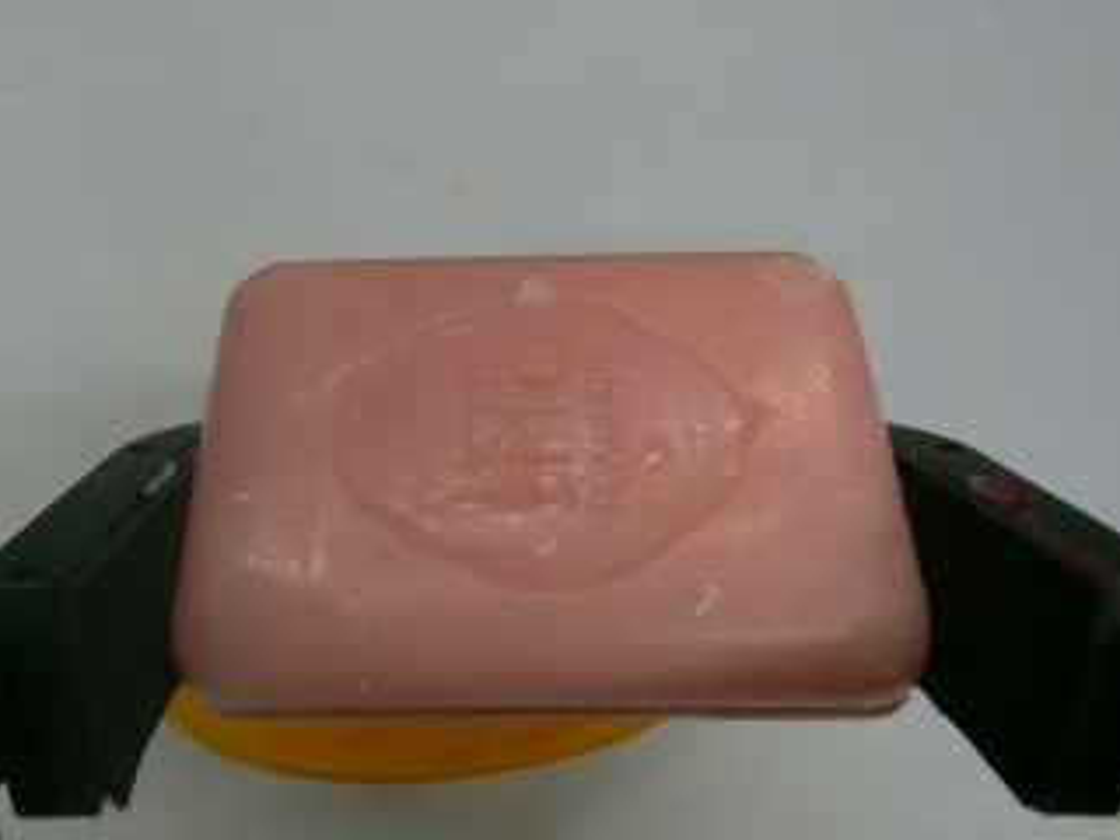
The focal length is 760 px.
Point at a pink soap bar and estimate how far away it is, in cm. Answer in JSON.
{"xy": [547, 512], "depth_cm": 7.2}
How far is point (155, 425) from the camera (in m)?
0.186
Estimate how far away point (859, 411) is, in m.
0.078
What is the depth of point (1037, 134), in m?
0.261
